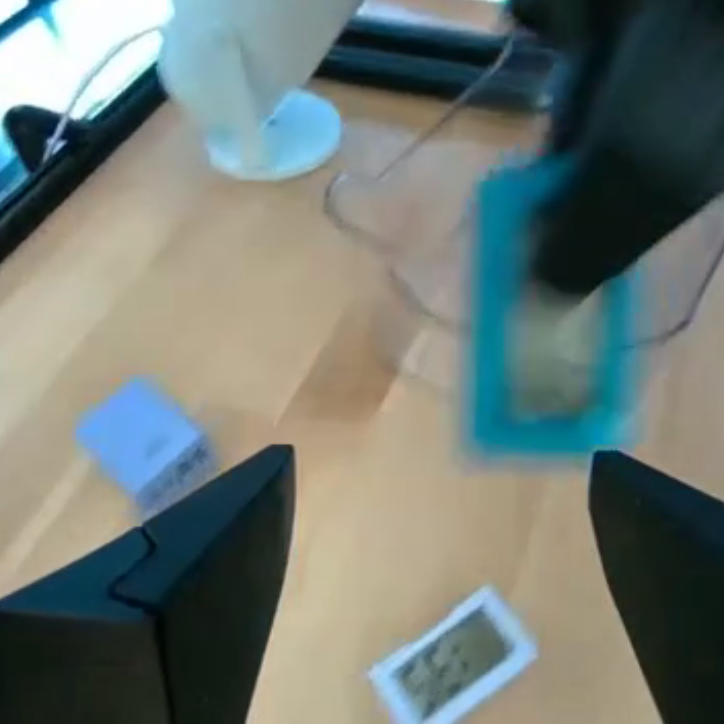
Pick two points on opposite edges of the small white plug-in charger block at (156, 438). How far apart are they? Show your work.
True size ~ 4.4 cm
Endpoints: (110, 474), (185, 417)
Apparent size = sqrt((185 - 110)**2 + (474 - 417)**2) = 94 px
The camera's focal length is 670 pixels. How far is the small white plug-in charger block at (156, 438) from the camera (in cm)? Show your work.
Depth = focal length * true size / apparent size = 670 * 4.4 / 94 = 31.4 cm
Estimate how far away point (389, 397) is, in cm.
36.5
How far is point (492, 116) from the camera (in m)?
0.516
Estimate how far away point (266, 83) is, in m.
0.428
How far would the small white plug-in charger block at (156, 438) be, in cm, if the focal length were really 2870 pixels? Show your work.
Depth = focal length * true size / apparent size = 2870 * 4.4 / 94 = 134.3 cm
